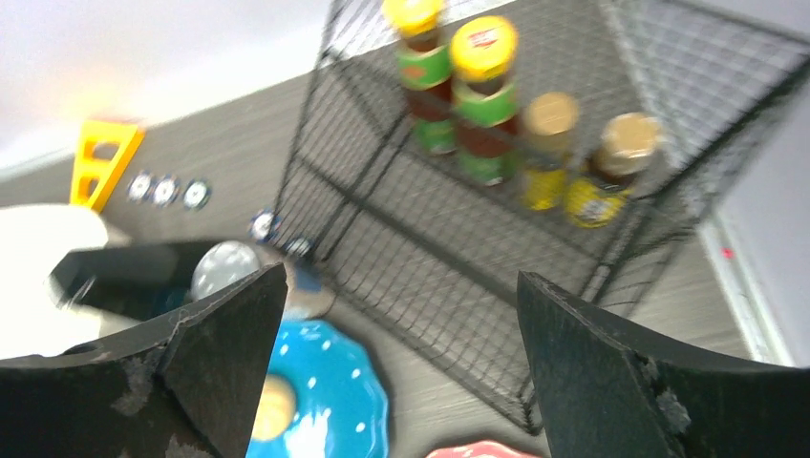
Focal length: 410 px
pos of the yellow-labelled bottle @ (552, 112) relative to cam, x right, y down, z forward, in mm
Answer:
(87, -71, 247)
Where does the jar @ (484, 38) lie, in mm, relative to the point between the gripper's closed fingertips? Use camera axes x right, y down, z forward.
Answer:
(45, -121, 74)
